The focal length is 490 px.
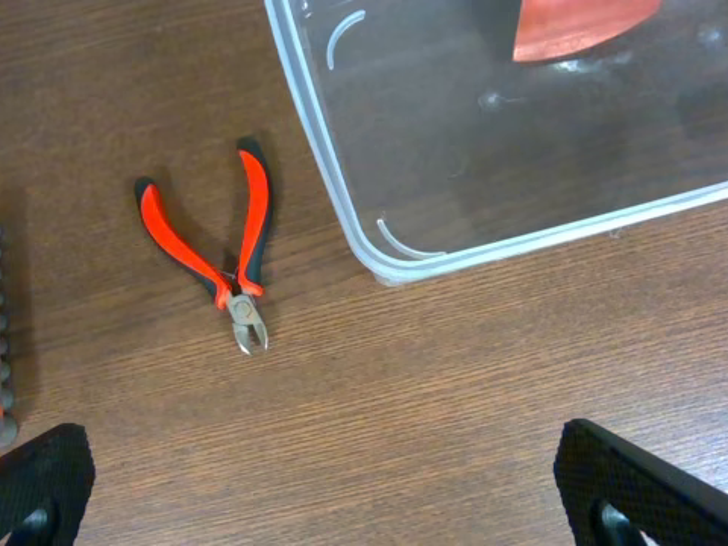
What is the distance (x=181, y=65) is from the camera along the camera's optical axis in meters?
0.27

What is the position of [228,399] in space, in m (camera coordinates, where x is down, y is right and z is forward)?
(0.062, -0.067, 0.238)

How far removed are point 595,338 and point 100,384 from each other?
0.24 m

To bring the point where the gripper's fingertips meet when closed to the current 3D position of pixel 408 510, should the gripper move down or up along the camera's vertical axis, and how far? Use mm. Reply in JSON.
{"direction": "down", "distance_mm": 76}

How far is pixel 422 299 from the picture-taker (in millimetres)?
247

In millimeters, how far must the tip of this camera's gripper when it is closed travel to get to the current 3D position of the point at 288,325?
153

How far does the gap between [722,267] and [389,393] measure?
0.569ft

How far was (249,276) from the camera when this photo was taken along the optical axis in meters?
0.24

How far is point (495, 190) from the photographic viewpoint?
0.845ft

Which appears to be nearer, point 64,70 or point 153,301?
point 153,301

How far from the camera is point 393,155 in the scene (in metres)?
0.26

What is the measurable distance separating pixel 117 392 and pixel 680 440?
26.9 cm

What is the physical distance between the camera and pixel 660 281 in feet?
0.82

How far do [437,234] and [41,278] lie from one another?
210 mm

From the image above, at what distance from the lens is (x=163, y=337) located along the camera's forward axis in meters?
0.24

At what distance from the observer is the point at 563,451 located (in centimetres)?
9.7

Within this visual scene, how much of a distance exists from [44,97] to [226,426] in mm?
215

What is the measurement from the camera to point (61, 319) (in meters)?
0.24

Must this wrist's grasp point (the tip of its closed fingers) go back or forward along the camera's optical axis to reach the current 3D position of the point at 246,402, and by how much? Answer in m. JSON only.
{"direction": "forward", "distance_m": 0.143}

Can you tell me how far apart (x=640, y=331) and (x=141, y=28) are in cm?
31.5

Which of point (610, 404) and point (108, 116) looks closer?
point (610, 404)

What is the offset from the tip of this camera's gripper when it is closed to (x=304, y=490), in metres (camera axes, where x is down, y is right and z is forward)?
(0.069, -0.020, 0.136)

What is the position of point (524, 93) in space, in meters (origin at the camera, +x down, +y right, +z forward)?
(-0.095, 0.084, 0.267)

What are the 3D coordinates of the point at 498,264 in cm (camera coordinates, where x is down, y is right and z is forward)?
(-0.4, 6.6, 25.1)
